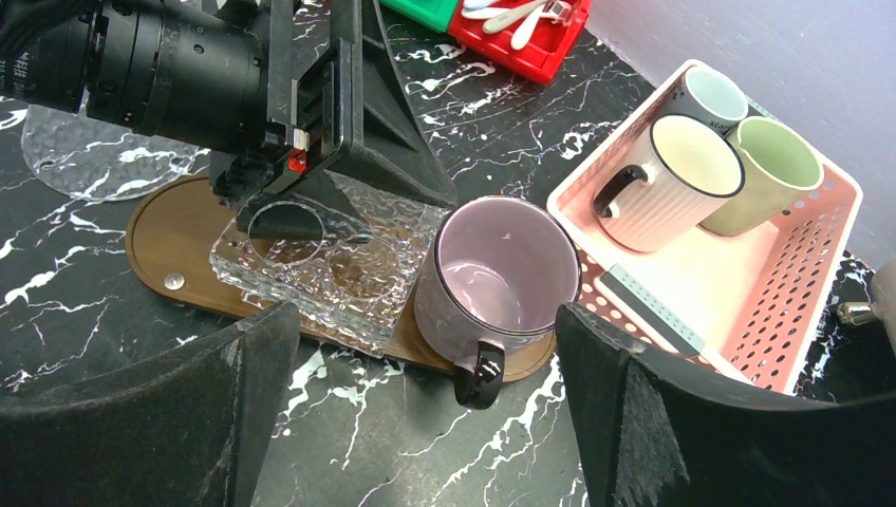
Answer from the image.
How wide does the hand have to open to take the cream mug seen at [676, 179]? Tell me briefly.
That'd be about 0.086 metres.
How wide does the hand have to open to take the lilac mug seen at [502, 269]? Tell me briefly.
That'd be about 0.075 metres.
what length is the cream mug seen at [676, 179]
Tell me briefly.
Estimated 0.122 metres.
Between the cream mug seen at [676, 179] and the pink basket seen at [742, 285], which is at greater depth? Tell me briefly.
The pink basket, it's more distant.
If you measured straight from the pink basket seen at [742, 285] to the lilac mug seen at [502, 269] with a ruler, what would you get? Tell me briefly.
Around 0.272 metres.
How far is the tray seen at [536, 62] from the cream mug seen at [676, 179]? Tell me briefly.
~0.204 metres
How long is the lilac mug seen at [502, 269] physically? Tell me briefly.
It's 0.113 metres long.
